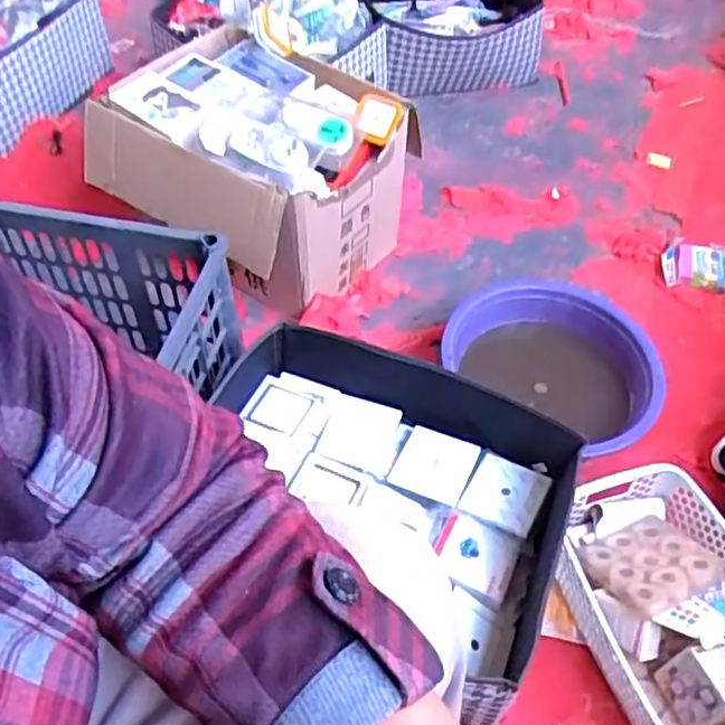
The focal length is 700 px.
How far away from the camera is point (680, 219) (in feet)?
4.206

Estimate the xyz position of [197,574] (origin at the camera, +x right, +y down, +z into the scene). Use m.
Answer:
(-0.071, 0.091, 0.302)

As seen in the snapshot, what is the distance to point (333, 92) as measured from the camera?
1.149 metres

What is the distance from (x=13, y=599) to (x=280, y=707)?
0.107 meters

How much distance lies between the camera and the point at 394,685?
268 millimetres

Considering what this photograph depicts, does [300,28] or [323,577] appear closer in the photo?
[323,577]

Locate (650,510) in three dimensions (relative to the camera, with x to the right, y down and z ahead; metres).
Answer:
(0.365, 0.188, 0.889)

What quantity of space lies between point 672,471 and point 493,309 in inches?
13.22

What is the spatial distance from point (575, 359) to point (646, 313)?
19.4 centimetres

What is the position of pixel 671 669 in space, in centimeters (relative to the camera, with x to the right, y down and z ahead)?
(32.5, 32.3, 73.8)

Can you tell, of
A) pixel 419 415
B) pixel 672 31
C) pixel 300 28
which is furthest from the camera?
pixel 672 31

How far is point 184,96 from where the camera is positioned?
1.070m

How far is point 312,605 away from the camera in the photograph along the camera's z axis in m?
0.293

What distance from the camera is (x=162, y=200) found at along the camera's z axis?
3.420 feet

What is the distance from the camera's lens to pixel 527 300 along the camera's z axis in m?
1.042

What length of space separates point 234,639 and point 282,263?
0.757 metres

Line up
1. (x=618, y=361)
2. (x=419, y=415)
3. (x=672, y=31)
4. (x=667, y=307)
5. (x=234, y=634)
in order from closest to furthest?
1. (x=234, y=634)
2. (x=419, y=415)
3. (x=618, y=361)
4. (x=667, y=307)
5. (x=672, y=31)

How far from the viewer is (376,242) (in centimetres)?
118.6

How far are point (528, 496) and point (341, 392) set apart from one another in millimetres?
273

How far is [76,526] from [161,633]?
0.197 feet

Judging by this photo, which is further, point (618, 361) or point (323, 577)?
point (618, 361)

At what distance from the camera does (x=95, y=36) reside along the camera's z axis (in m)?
1.583

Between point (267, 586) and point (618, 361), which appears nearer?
point (267, 586)
